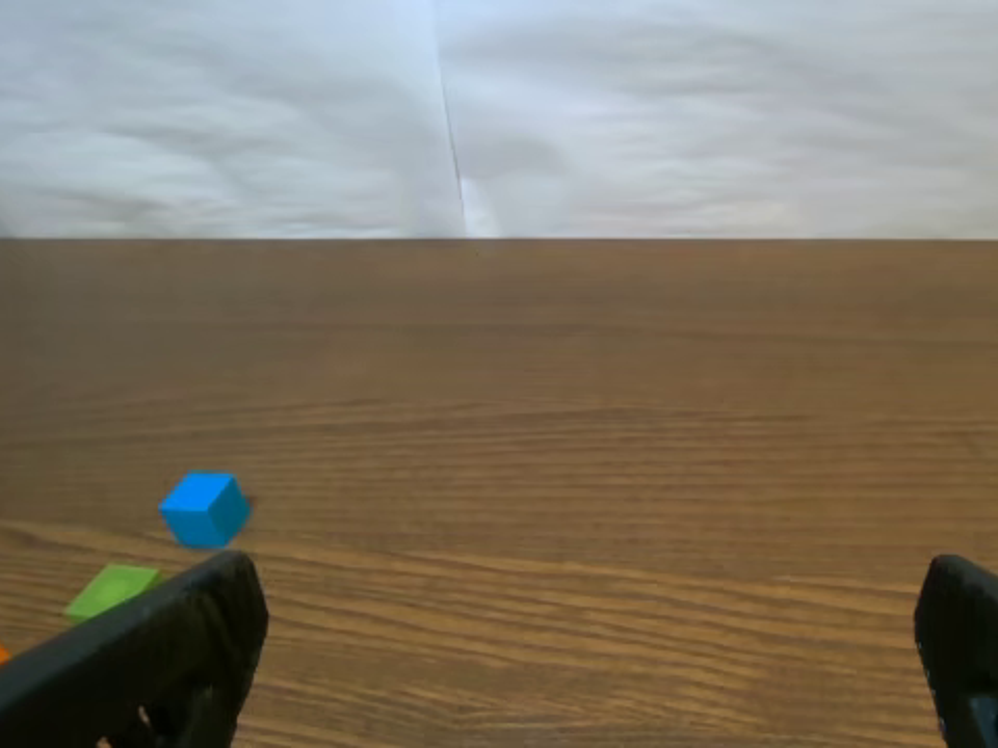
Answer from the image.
The breadth of the blue cube seen at [204, 508] is about 0.039 m.
